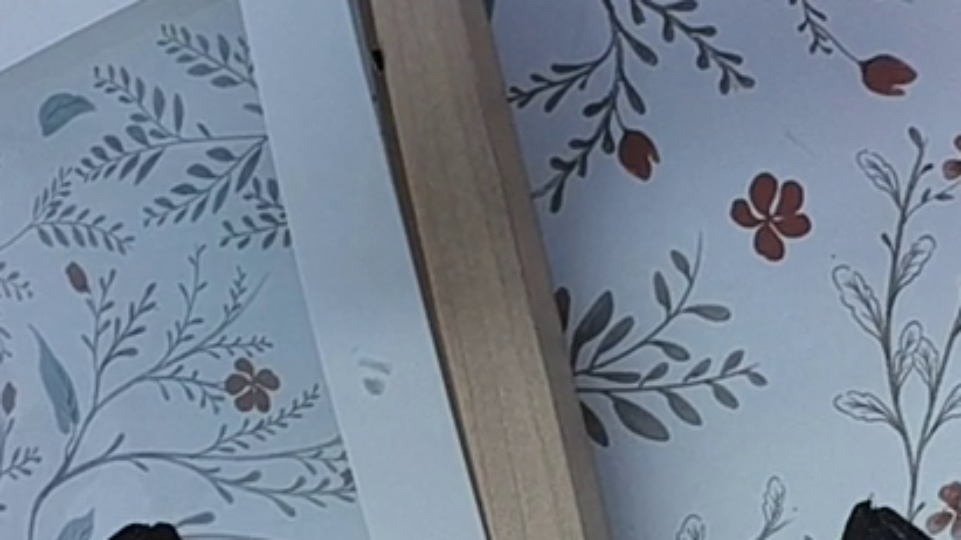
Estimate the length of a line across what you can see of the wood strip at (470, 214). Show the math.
Physical size: about 2.3 cm
Endpoints: (415, 228), (529, 201)
Apparent size = sqrt((529 - 415)^2 + (228 - 201)^2) = 117 px
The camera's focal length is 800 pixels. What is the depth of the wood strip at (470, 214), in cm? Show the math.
Depth = focal length * physical size / apparent size = 800 * 2.3 / 117 = 15.7 cm
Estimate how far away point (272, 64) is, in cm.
16.9
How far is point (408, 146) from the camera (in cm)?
15.3
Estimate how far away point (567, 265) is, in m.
0.169
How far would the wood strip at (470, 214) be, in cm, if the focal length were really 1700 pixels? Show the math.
Depth = focal length * physical size / apparent size = 1700 * 2.3 / 117 = 33.4 cm
